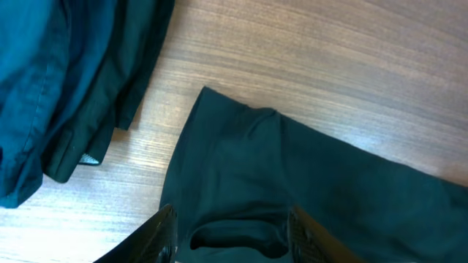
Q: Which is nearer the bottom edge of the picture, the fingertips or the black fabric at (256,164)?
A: The fingertips.
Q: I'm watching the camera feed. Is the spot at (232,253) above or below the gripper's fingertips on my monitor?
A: Below.
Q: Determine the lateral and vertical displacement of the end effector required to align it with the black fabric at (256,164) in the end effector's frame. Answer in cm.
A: 2.9 cm to the right, then 10.4 cm down.
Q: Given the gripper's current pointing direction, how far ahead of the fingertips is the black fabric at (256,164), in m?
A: Around 0.191 m.
